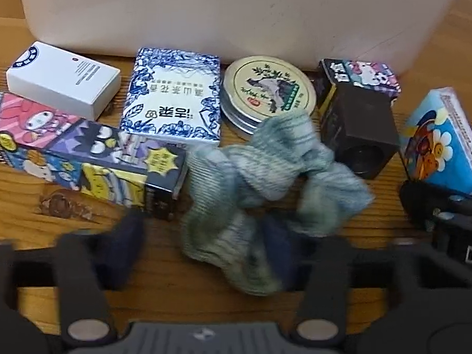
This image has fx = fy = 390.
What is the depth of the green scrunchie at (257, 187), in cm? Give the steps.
True size ~ 7.1 cm
Opposite edges: (194, 259), (319, 138)
Apparent size = sqrt((319 - 194)**2 + (259 - 138)**2) = 174 px
Depth = focal length * true size / apparent size = 390 * 7.1 / 174 = 15.9 cm
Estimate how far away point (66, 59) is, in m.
0.208
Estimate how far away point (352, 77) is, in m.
0.220
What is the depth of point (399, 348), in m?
0.051
